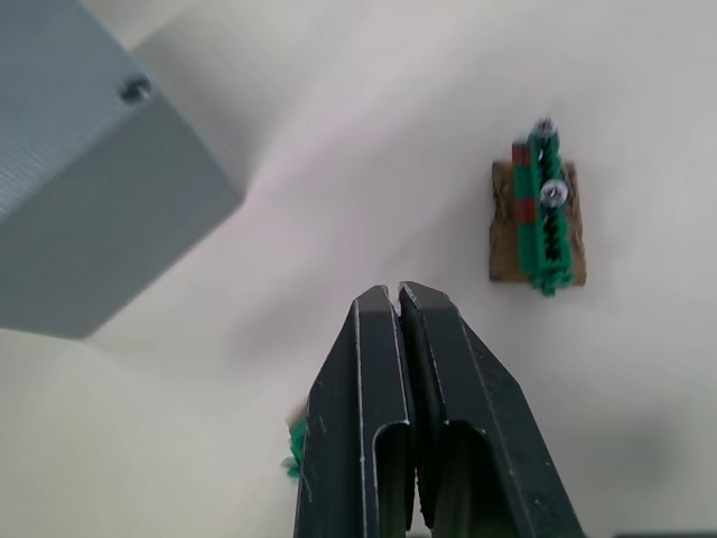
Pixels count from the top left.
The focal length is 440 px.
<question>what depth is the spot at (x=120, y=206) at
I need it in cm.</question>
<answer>Around 11.7 centimetres.</answer>
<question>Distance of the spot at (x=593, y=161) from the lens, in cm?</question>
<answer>About 14.1 centimetres.</answer>
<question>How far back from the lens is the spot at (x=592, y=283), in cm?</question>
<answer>The camera is 12.9 centimetres from the spot at (x=592, y=283).</answer>
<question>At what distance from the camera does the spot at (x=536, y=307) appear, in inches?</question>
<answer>It's roughly 5.1 inches from the lens.</answer>
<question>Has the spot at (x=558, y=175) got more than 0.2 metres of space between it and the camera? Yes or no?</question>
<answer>No.</answer>
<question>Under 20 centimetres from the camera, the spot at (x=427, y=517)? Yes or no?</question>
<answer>Yes.</answer>
